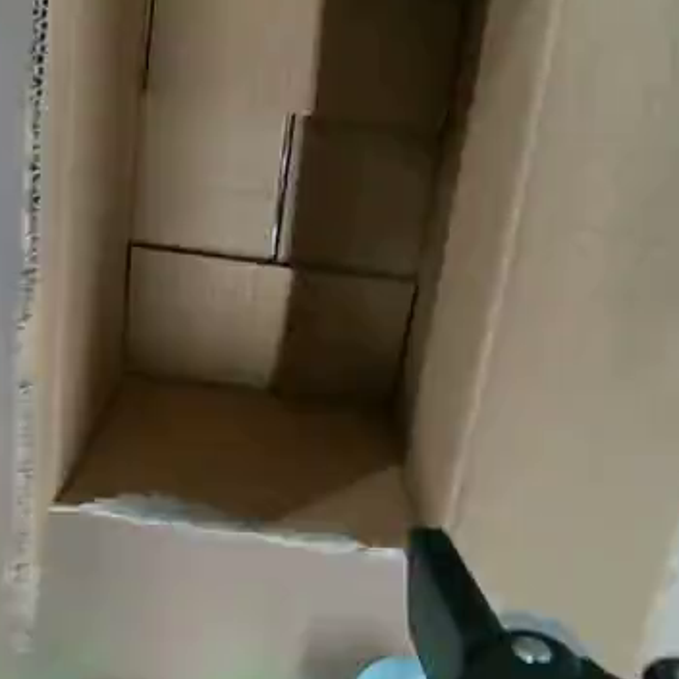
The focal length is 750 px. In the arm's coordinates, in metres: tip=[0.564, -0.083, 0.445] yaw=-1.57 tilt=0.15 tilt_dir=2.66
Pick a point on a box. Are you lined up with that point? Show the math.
Box: at (419, 172)
Spot straight below the gripper: (264, 208)
Error right in the image ≈ 0.116 m
Error up in the image ≈ 0.027 m
Image right, in the arm's axes = (cos(yaw), sin(yaw)) = (cos(-1.57), sin(-1.57)) = (0.001, -1.000)
Image up, in the arm's axes = (-sin(yaw), cos(yaw)) = (1.000, 0.001)
Move = error right × image right + error up × image up = 0.116 × (0.001, -1.000) + 0.027 × (1.000, 0.001) = (0.027, -0.116) m
Goal = tip + move = (0.564, -0.083) + (0.027, -0.116) = (0.591, -0.199) m
Length of the move = √(0.027² + (-0.116)²) = 0.119 m
Lined up (within 0.02 m)? 0.119 ≥ 0.02, so no
